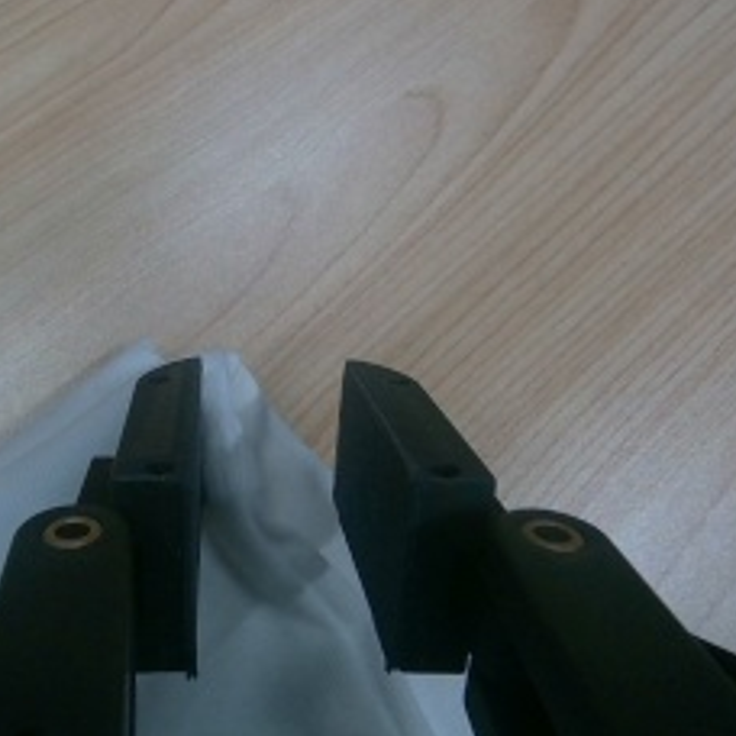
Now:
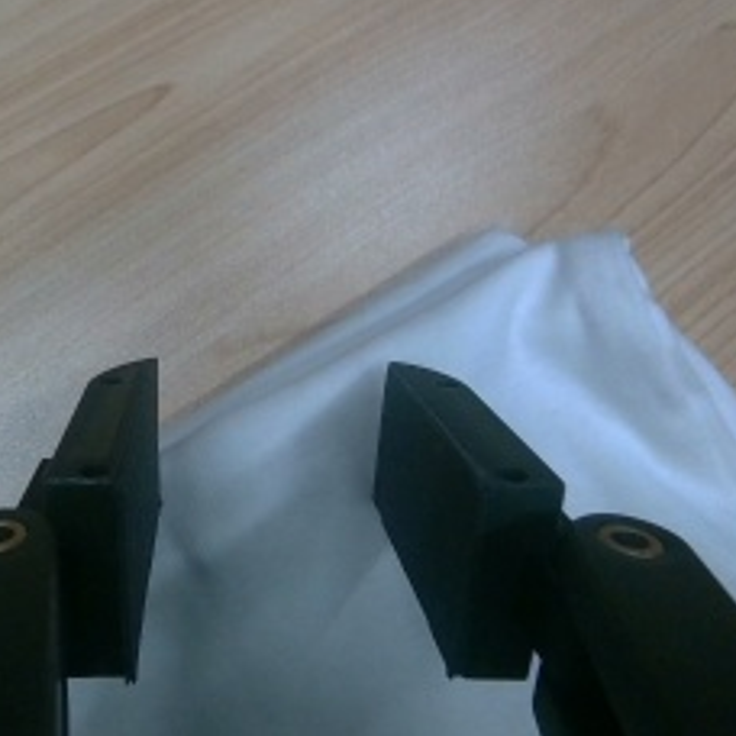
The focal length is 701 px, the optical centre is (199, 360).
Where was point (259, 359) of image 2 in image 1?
out of view
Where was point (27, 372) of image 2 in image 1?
out of view
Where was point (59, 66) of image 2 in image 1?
out of view
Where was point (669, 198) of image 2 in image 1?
[352, 275]
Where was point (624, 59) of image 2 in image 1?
[314, 132]
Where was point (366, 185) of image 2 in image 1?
[51, 281]
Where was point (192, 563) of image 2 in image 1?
out of view
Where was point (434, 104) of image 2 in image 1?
[123, 190]
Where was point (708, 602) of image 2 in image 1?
on the gripper
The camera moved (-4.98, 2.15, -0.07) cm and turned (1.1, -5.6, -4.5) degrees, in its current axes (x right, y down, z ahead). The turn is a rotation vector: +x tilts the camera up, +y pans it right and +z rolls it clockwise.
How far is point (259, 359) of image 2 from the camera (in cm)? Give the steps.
In image 1: out of view, so can't triangulate
Depth by eye ≈ 13.5 cm
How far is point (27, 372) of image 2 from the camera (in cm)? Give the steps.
In image 1: out of view, so can't triangulate
Depth by eye ≈ 13.6 cm
